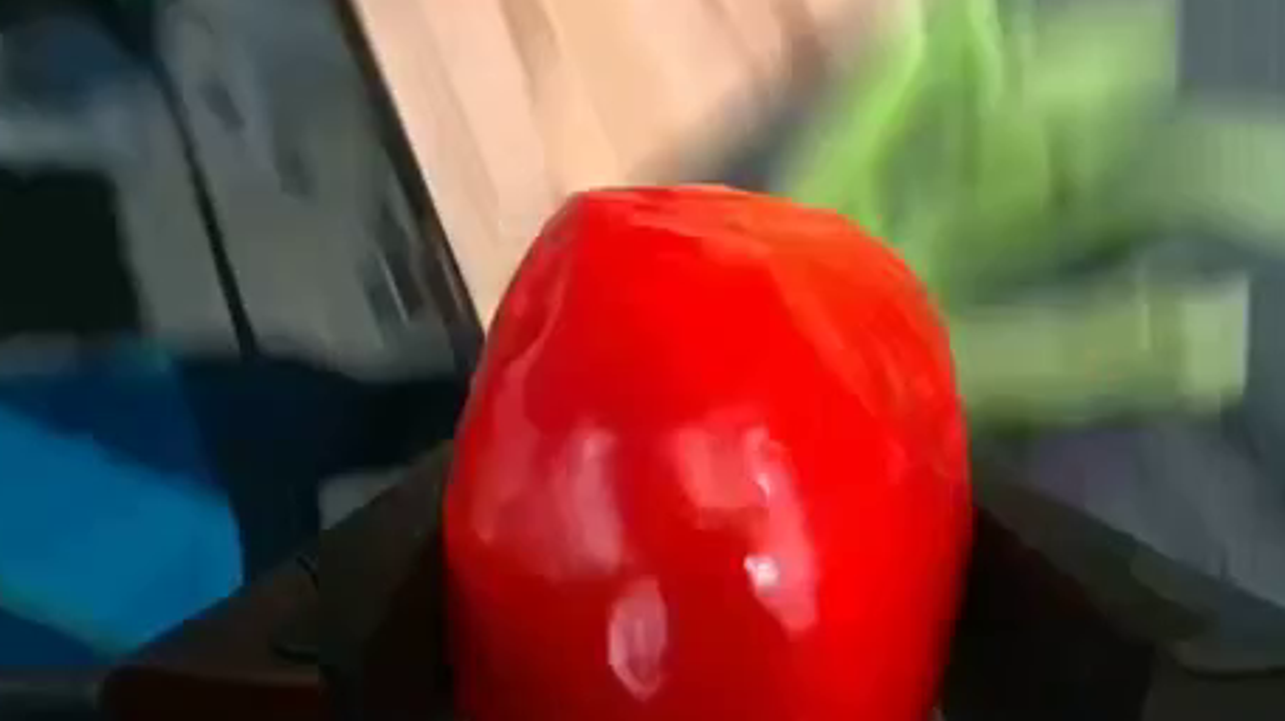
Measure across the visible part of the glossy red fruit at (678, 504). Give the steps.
Real size ≈ 4.6 cm
Endpoints: (446, 501), (968, 508)
Size in the image = √((968 - 446)² + (508 - 501)²) = 522 px
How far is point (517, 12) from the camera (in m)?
0.52
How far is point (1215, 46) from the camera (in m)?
0.32
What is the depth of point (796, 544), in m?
0.07
